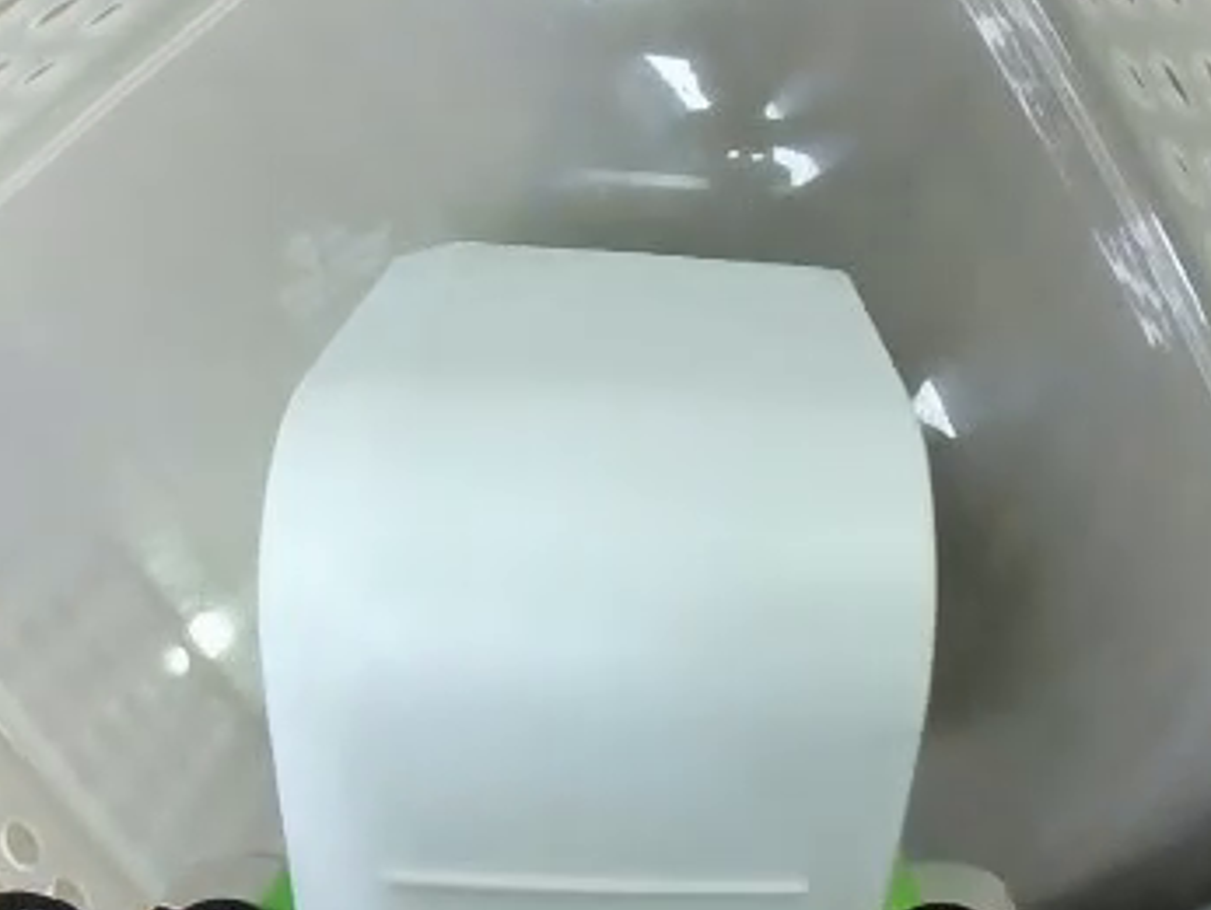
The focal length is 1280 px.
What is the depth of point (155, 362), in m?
0.175
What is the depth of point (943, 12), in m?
0.135
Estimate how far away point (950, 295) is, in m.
0.144
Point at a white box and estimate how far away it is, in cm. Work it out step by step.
Pixel: (600, 582)
Edge pixels: (267, 721), (922, 721)
Size in the image = 922 - 267 = 655 px
Actual size ≈ 4.2 cm
Depth = focal length × actual size / size in the image = 1280 × 4.2 / 655 = 8.2 cm
